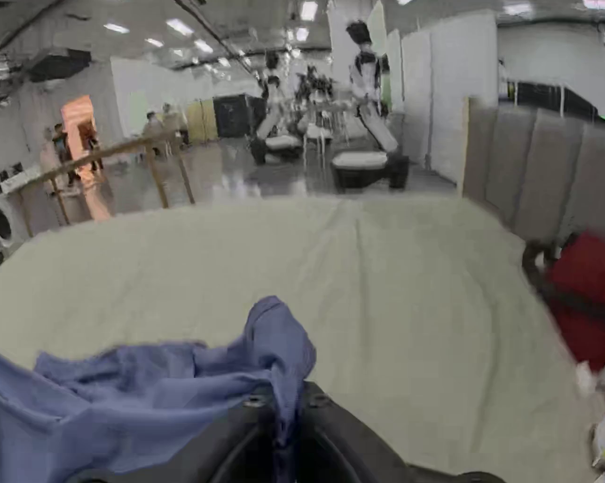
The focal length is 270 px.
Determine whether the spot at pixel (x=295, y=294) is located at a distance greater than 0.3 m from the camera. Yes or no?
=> Yes.
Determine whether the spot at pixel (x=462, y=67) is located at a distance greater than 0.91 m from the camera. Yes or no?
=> Yes.
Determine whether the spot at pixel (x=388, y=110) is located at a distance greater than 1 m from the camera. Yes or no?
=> Yes.
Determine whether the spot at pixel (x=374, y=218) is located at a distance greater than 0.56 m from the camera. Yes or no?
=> Yes.
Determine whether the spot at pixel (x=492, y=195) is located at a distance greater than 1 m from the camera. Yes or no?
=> No.
